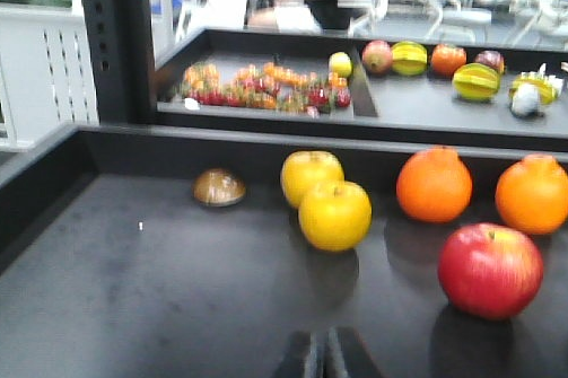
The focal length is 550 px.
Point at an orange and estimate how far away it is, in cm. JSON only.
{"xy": [534, 192], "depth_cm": 68.9}
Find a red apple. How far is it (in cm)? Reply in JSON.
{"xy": [376, 56], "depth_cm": 146.4}
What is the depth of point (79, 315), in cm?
51.0
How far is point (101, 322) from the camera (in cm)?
50.4
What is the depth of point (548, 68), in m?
1.58
